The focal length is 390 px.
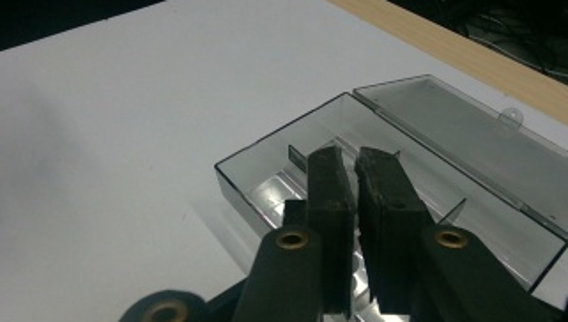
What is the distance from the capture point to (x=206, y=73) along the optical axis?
1.329ft

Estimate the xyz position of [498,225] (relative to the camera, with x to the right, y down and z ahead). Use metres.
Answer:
(0.146, 0.044, 0.250)

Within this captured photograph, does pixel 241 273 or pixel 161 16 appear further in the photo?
pixel 161 16

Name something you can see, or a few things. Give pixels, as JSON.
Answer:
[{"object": "clear box", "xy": [432, 183]}]

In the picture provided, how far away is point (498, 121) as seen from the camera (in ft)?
1.097

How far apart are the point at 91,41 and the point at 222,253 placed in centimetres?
33.2

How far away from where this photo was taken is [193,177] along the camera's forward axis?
1.015ft

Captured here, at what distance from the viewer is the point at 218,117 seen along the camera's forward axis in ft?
1.174

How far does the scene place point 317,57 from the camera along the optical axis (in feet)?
1.369

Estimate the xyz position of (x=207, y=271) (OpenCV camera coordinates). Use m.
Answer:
(-0.049, 0.072, 0.254)

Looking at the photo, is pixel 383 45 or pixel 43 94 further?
pixel 383 45

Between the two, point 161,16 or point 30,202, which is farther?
point 161,16

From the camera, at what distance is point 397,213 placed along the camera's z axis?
0.075m

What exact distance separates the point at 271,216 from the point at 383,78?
0.652ft

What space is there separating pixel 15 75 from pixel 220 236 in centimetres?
30.8

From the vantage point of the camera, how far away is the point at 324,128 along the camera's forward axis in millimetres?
310

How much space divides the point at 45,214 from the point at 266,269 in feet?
0.933

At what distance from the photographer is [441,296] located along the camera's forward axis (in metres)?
0.060
